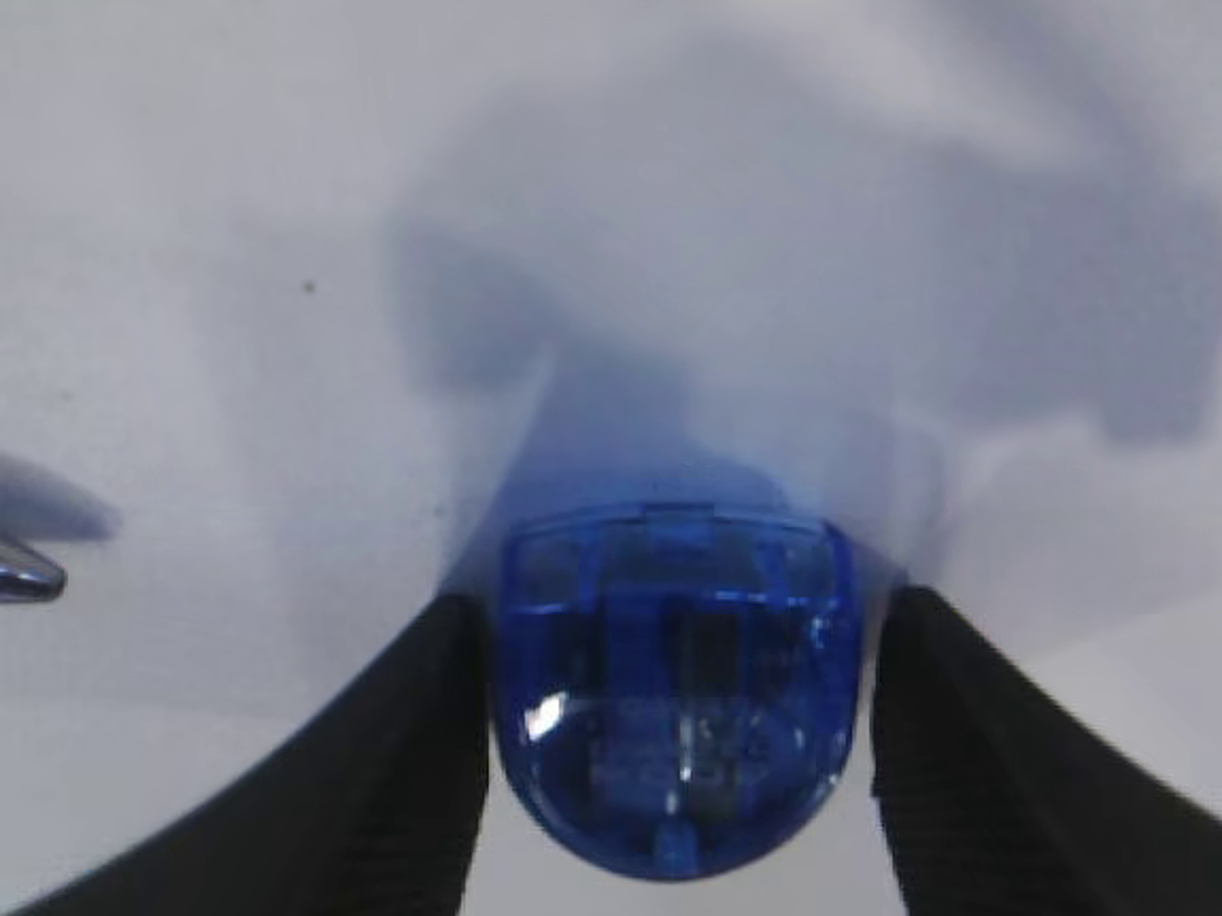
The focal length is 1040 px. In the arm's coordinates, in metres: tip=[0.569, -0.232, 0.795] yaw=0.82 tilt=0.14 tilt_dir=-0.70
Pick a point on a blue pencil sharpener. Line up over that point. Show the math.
Blue pencil sharpener: pixel (676, 683)
Where the gripper would land: (674, 622)
Error right in the picture ≈ 0.000 m
Error up in the picture ≈ 0.011 m (measured parallel to the ground, though from here the point appears below the landing spot)
Picture right, in the arm's axes = (cos(yaw), sin(yaw)) = (cos(0.82), sin(0.82)) = (0.682, 0.731)
Picture up, in the arm's axes = (-sin(yaw), cos(yaw)) = (-0.731, 0.682)
Move = error right × picture right + error up × picture up = 0.000 × (0.682, 0.731) + 0.011 × (-0.731, 0.682) = (-0.008, 0.008) m
Goal = tip + move = (0.569, -0.232) + (-0.008, 0.008) = (0.561, -0.224) m
Distance to move = √((-0.008)² + 0.008²) = 0.011 m
Already lined up (within 0.02 m)? 0.011 < 0.02, so yes
